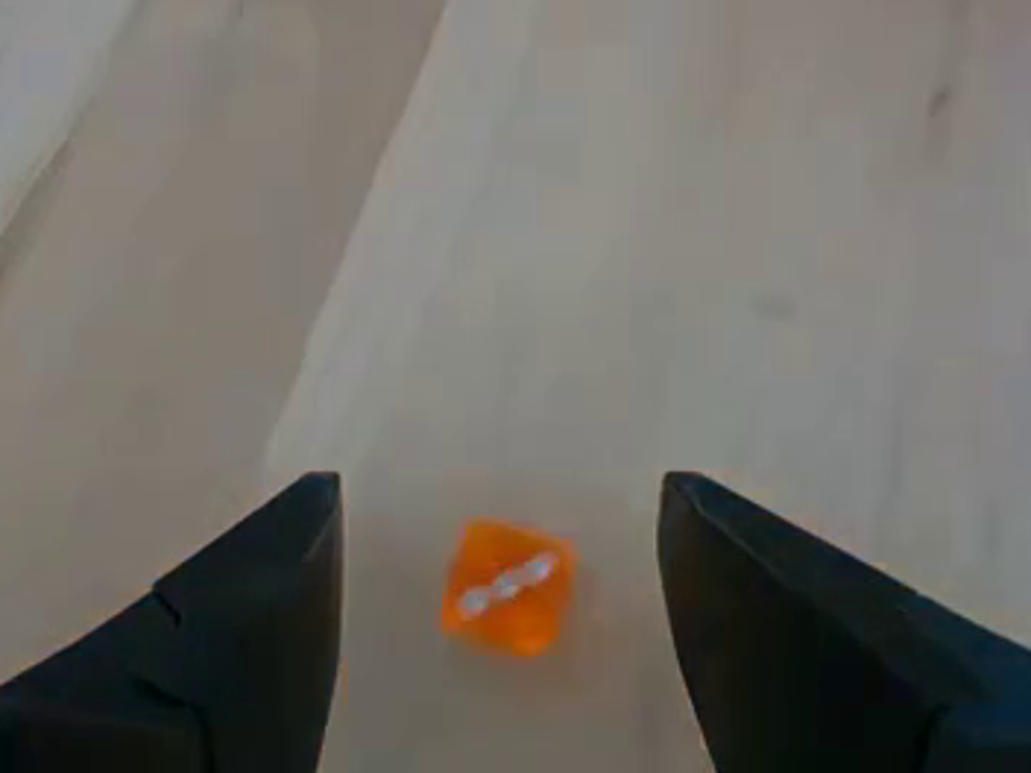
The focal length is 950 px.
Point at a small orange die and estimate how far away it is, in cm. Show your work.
Pixel: (508, 572)
Edge pixels: (493, 649), (523, 527)
Size in the image = √((523 - 493)² + (649 - 527)²) = 126 px
Real size ≈ 1.5 cm
Depth = focal length × real size / size in the image = 950 × 1.5 / 126 = 11.3 cm
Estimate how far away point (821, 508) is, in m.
0.120
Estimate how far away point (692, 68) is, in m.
0.140
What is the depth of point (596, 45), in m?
0.142
